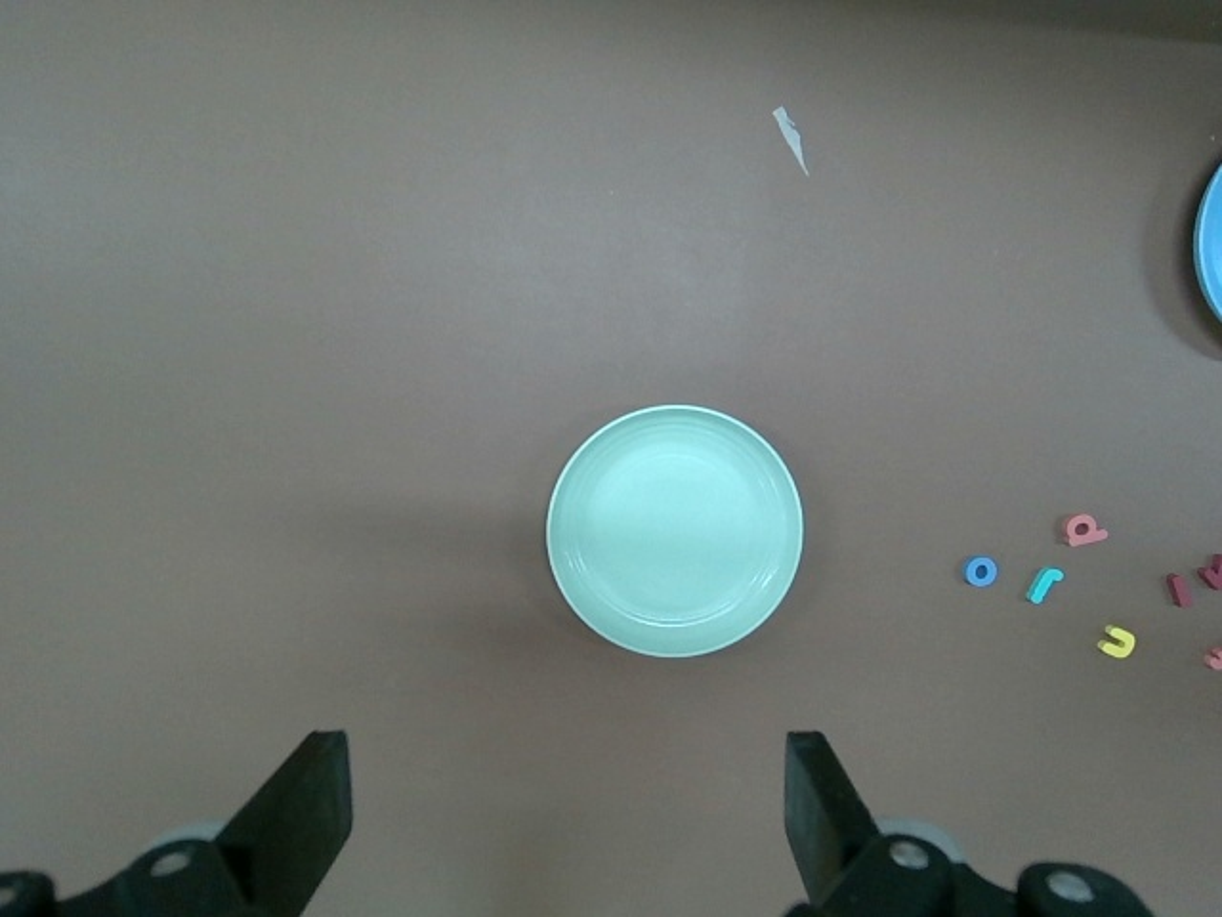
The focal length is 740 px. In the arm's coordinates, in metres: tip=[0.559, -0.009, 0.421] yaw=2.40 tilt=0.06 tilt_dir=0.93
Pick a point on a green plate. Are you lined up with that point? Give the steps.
Green plate: at (674, 530)
Spot straight below the gripper: (600, 466)
Offset right in the picture ≈ 0.059 m
Offset up in the picture ≈ -0.054 m
Picture right, in the arm's axes = (cos(yaw), sin(yaw)) = (cos(2.40), sin(2.40)) = (-0.737, 0.675)
Picture up, in the arm's axes = (-sin(yaw), cos(yaw)) = (-0.675, -0.737)
Move = offset right * picture right + offset up * picture up = 0.059 * (-0.737, 0.675) + (-0.054) * (-0.675, -0.737) = (-0.007, 0.080) m
Goal = tip + move = (0.559, -0.009) + (-0.007, 0.080) = (0.552, 0.071) m
Distance to move = sqrt((-0.007)^2 + 0.080^2) = 0.080 m
Lined up (within 0.02 m)? 0.080 >= 0.02, so no
